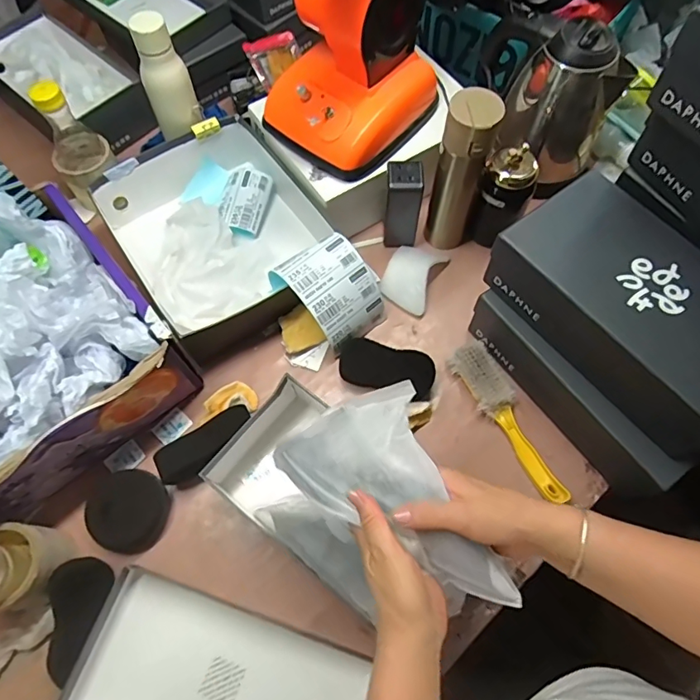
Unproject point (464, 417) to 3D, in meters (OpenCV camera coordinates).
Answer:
(0.154, 0.091, 0.666)

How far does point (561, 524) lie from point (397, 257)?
45.6 centimetres

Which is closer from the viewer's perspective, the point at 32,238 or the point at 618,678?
the point at 618,678

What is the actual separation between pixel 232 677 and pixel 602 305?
1.832 ft

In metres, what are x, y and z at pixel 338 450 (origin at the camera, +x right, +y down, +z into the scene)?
(-0.011, 0.092, 0.453)

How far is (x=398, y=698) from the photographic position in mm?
333

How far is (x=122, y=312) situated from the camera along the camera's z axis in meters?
0.564

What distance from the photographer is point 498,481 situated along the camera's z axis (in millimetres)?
642

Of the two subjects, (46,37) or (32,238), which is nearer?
(32,238)

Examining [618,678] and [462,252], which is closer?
[618,678]

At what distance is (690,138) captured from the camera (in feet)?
1.576

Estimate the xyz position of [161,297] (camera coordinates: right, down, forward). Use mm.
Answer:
(-270, -75, 709)

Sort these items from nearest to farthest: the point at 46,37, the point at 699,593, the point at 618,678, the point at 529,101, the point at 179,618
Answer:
the point at 699,593, the point at 618,678, the point at 179,618, the point at 529,101, the point at 46,37

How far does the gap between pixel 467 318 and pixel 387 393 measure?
29.6cm

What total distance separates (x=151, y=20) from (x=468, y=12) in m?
0.481

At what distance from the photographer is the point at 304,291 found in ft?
2.088

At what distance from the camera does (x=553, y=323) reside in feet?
1.859

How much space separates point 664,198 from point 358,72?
0.402 meters

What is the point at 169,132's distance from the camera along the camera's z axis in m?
0.763

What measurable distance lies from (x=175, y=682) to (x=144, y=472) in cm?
23.2

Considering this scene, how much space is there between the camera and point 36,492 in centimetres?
59.2

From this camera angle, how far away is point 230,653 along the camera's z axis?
547 mm

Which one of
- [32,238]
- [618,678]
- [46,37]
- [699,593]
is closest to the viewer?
[699,593]
